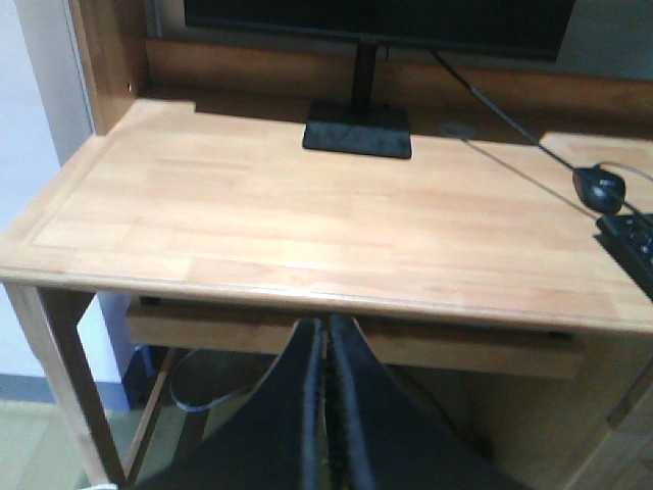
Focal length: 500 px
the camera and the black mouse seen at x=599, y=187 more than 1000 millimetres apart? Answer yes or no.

No.

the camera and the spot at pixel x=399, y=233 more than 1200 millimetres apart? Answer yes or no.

No.

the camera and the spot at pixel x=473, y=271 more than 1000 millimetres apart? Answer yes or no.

No.

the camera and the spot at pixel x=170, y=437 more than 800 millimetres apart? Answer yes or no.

Yes.

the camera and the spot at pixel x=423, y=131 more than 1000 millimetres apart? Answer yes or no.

No.

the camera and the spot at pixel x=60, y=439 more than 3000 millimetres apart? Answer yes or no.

No.

